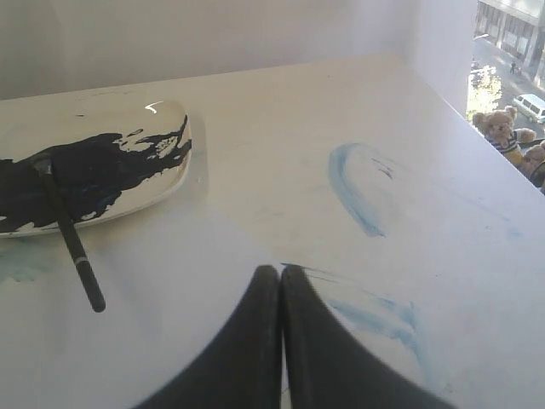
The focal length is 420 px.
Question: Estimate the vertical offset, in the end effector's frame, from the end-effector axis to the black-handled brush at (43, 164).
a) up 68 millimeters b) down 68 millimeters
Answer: b

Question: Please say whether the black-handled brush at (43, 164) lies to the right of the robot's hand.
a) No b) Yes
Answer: a

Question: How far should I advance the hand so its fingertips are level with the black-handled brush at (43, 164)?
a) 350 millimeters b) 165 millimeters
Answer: a

